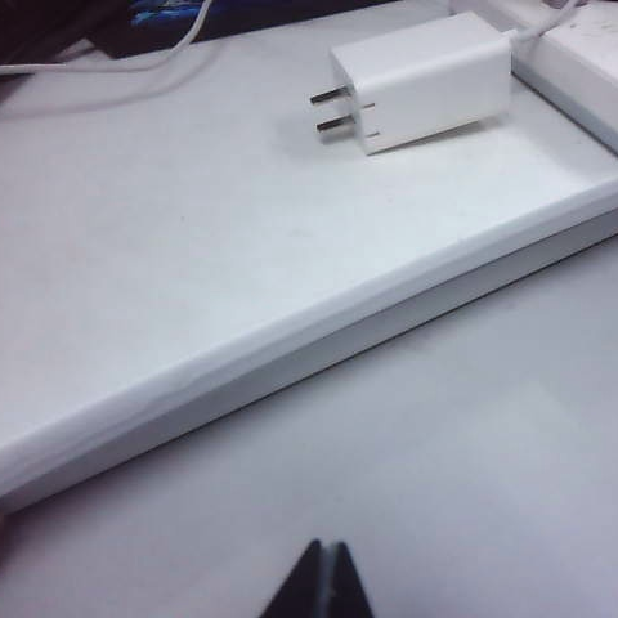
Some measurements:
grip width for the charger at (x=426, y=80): 5 centimeters
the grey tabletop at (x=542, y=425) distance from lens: 21 centimeters
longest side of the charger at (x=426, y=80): 9 centimeters
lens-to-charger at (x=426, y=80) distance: 23 centimeters
